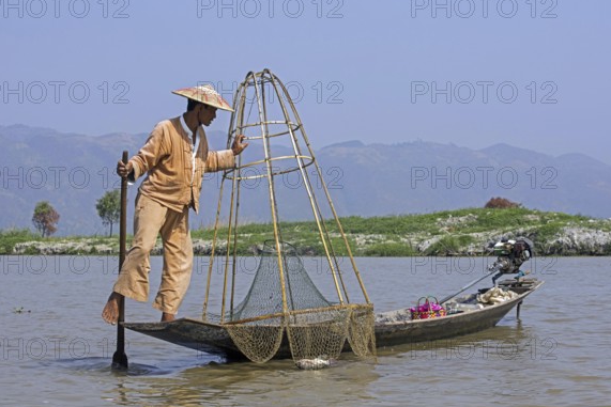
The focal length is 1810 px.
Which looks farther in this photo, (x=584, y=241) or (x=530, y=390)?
(x=584, y=241)

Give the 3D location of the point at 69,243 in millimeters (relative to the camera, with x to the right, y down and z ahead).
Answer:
(-8381, 1403, 64105)

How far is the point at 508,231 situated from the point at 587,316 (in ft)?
97.1

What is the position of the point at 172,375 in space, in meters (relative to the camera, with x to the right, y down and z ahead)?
(-0.95, 1.23, 12.90)

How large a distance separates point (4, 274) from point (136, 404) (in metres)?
29.3

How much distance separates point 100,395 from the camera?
11292 mm

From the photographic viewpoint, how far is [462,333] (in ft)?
55.1

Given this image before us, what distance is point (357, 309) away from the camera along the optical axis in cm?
1351

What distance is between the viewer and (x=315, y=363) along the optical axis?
1313 centimetres

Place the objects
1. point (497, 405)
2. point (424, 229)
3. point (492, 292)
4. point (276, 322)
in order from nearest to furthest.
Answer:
point (497, 405)
point (276, 322)
point (492, 292)
point (424, 229)

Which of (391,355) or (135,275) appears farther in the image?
(391,355)

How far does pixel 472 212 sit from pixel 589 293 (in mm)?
31999

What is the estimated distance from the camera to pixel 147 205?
12.3 meters

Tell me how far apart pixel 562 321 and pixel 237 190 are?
6384 millimetres

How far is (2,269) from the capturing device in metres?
43.1

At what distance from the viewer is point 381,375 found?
42.1 feet

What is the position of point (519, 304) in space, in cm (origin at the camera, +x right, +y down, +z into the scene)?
(235, 111, 1983)

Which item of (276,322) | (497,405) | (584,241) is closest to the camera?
(497,405)

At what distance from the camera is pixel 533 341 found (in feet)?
55.0

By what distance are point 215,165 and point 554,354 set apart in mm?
3593

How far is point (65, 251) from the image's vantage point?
62105mm

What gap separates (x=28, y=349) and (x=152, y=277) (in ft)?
75.2

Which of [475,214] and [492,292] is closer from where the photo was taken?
[492,292]
